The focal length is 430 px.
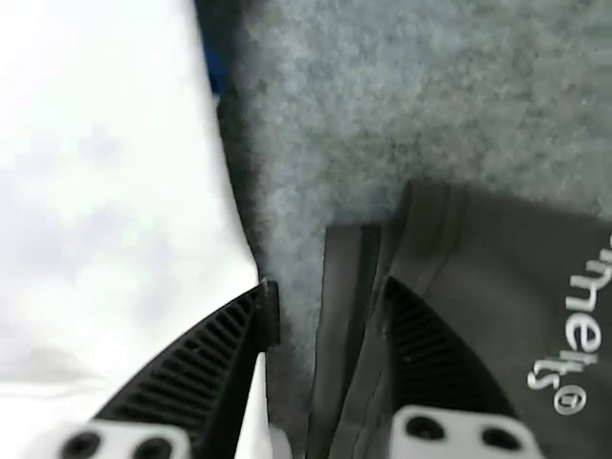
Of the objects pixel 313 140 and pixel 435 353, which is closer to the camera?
pixel 435 353

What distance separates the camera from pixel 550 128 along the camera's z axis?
0.414ft

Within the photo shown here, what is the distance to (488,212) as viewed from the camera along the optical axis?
0.453 ft

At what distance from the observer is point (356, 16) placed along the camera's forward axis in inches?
4.39

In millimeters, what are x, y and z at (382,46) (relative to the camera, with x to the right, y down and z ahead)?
(23, -47, 116)

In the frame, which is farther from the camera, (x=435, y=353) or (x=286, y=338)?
(x=286, y=338)

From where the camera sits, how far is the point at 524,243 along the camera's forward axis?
5.48 inches

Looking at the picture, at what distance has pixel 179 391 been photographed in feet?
0.283

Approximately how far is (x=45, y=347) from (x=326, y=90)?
116 millimetres

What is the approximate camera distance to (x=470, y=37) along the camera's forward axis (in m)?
0.115

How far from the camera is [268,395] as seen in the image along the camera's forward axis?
18.2 centimetres

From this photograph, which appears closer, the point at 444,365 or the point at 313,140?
the point at 444,365

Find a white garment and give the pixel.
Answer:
[106, 191]

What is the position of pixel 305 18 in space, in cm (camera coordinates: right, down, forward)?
(0.3, -5.2, 11.1)

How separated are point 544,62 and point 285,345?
0.127 m

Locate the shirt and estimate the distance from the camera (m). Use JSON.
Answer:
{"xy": [497, 288], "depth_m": 0.141}

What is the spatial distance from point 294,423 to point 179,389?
0.120 metres

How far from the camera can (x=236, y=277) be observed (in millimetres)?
142
